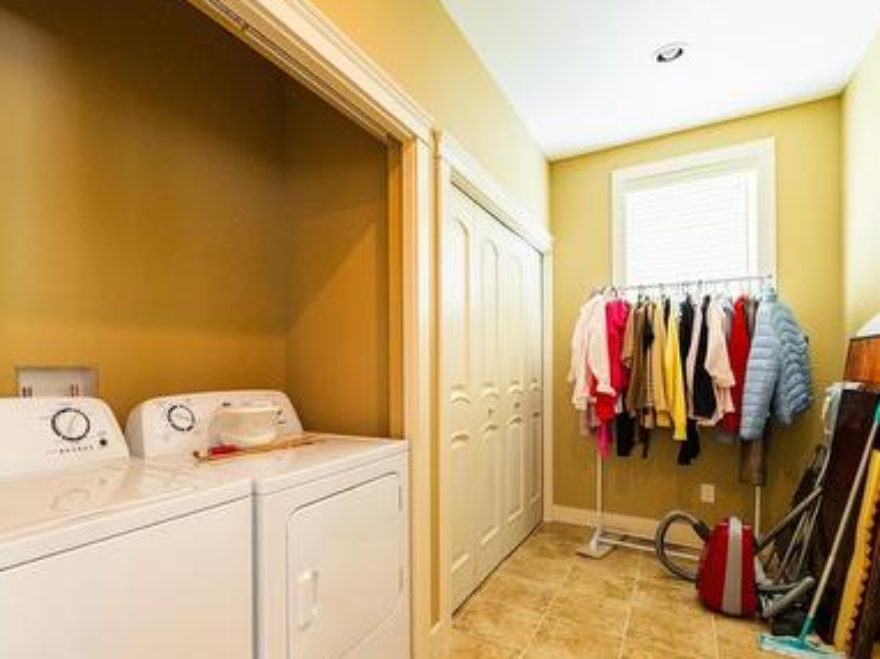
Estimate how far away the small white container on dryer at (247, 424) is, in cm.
148.6
